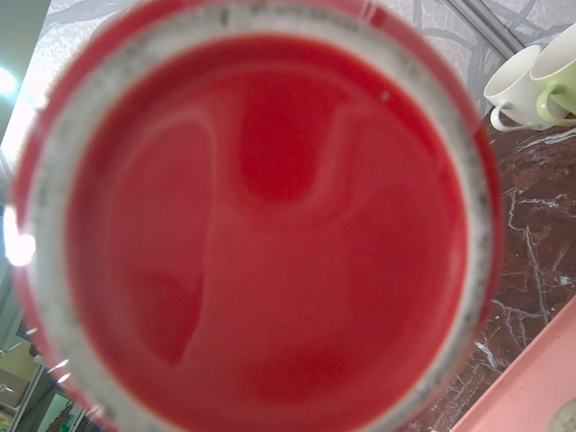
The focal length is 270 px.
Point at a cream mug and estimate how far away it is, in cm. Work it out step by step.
Pixel: (511, 91)
Endpoints: (510, 58), (522, 129)
Span in pixels = √((522 − 510)² + (129 − 58)²) = 72 px
Real span ≈ 10.9 cm
Depth = focal length × real span / span in pixels = 270 × 10.9 / 72 = 40.9 cm
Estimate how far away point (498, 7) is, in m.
0.564
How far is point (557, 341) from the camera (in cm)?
25.9
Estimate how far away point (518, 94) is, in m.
0.387
